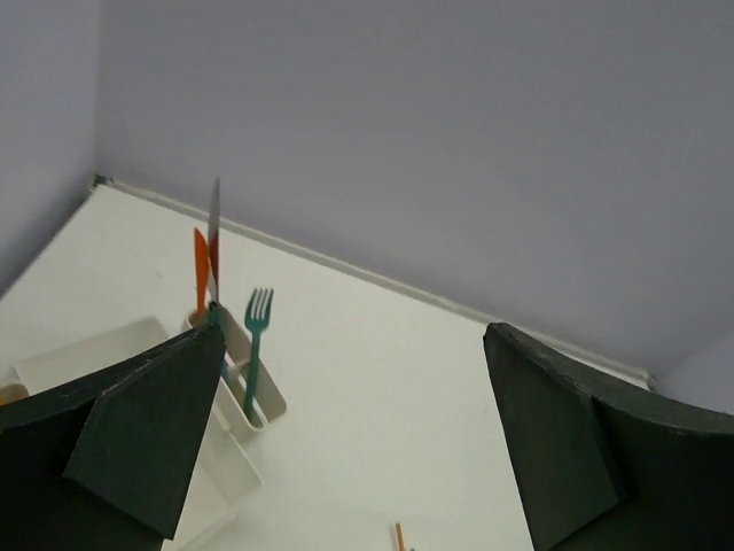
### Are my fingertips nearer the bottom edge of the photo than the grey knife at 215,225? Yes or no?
Yes.

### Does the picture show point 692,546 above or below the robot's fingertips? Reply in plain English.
In the picture, point 692,546 is below the robot's fingertips.

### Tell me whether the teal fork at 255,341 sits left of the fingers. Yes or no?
Yes

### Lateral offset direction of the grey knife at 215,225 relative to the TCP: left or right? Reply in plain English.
Horizontally, the grey knife at 215,225 is offset from the gripper to the left.

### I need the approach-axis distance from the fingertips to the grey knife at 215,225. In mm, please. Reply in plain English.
The along-axis distance from the fingertips to the grey knife at 215,225 works out to 197 millimeters.

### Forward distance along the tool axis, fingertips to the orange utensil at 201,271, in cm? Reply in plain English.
The gripper's remaining advance to be level with the orange utensil at 201,271 is 17.2 centimeters.

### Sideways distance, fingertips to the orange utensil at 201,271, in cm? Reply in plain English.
To line the gripper up with the orange utensil at 201,271, it needs to move 14.1 centimeters to the left.

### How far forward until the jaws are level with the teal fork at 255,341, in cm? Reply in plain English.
The forward offset of the teal fork at 255,341 from the gripper's fingertips along the approach axis is 13.4 centimeters.

